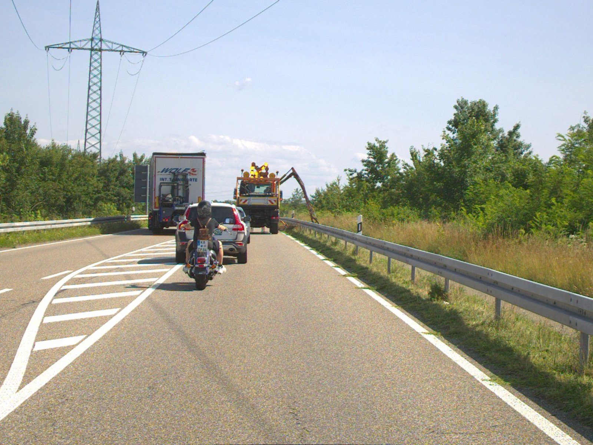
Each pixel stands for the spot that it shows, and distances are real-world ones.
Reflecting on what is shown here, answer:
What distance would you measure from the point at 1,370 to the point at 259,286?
1220 centimetres

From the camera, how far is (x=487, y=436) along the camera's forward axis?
851 centimetres

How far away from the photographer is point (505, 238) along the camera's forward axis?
35.4 metres

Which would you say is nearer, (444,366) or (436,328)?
(444,366)

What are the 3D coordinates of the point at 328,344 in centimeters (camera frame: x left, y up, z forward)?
(-36, -133, 1392)

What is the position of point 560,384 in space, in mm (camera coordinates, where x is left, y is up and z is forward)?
(-2204, -1339, 10615)

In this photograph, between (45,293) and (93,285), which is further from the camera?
(93,285)

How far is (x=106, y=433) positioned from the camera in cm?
841

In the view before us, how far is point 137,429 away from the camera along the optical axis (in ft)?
28.3

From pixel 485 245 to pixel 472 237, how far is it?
11.5ft

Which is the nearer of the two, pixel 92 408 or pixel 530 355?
pixel 92 408

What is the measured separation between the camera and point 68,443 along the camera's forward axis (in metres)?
8.15

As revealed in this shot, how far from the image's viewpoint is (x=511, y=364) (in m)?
12.2

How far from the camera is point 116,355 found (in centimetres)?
1273

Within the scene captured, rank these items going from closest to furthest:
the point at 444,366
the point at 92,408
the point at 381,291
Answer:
the point at 92,408, the point at 444,366, the point at 381,291

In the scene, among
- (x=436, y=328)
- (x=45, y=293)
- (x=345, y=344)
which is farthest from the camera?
(x=45, y=293)

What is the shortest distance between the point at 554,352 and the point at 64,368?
15.3ft

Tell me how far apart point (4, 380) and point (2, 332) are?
4073 millimetres

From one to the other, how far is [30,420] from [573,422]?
152 inches

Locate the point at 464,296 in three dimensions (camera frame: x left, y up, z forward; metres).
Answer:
(-2.51, -1.09, 19.08)

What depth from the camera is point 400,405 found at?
32.0 feet

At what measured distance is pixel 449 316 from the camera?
16624 mm

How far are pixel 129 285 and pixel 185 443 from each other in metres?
15.2
